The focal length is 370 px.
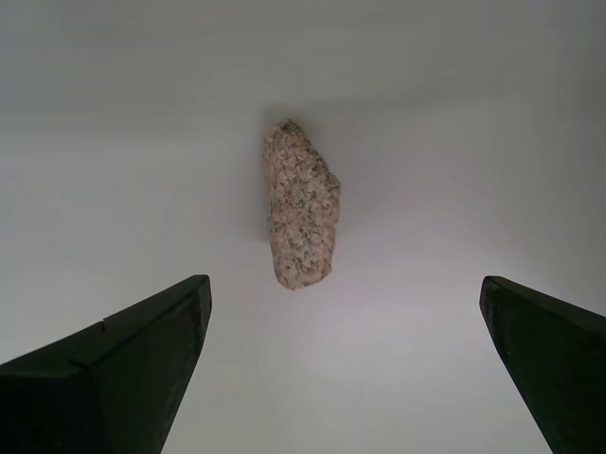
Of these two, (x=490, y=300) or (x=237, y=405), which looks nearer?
(x=490, y=300)

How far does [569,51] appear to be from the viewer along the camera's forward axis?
0.511 feet

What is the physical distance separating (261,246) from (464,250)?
0.315 feet

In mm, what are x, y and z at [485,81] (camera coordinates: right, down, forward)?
(75, -64, 158)

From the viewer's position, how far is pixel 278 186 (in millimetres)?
149

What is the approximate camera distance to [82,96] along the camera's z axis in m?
0.16

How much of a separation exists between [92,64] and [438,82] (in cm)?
14.5

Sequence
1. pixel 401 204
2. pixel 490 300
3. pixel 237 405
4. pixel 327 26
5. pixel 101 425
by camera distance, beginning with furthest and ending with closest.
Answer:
pixel 237 405 → pixel 401 204 → pixel 327 26 → pixel 490 300 → pixel 101 425

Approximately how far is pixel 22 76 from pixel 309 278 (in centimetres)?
14.4

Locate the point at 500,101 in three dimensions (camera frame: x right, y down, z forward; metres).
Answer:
(0.082, -0.057, 0.160)

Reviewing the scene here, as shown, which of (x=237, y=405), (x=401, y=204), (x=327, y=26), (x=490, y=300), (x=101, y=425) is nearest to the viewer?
(x=101, y=425)

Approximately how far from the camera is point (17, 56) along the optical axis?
5.93 inches

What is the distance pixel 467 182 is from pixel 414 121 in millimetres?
37

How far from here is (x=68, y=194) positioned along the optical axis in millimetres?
167

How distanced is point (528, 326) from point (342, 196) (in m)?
0.10

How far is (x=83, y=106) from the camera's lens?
157mm

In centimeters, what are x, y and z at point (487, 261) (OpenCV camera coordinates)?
(8.5, 1.4, 17.9)

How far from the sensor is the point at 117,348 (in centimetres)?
6.4

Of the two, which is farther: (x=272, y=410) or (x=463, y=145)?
(x=272, y=410)

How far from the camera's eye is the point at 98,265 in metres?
0.17

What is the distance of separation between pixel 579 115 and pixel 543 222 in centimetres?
4.9

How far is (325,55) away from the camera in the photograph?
15.4cm

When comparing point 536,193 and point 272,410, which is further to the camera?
point 272,410
